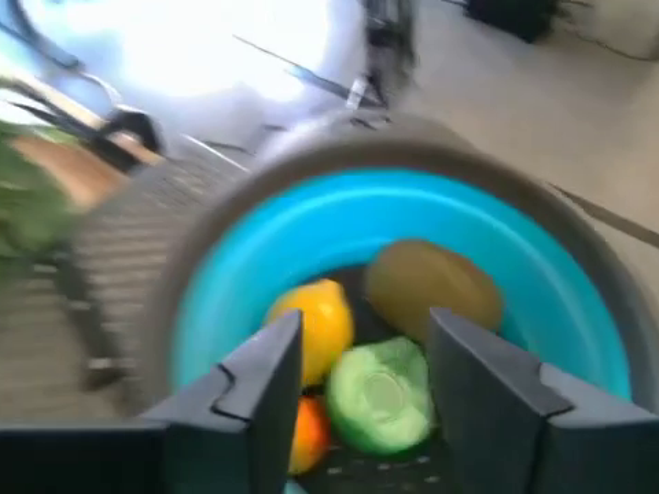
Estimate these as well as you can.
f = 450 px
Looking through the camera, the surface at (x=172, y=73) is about 2.074 m away.
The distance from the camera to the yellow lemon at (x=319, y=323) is 0.210 m.
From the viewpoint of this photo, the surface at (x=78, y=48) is 2.177 m away.
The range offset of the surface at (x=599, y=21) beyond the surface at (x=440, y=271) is 2.148 m.
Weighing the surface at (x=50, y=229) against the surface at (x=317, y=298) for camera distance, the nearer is the surface at (x=317, y=298).
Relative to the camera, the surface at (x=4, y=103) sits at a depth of 0.280 m.
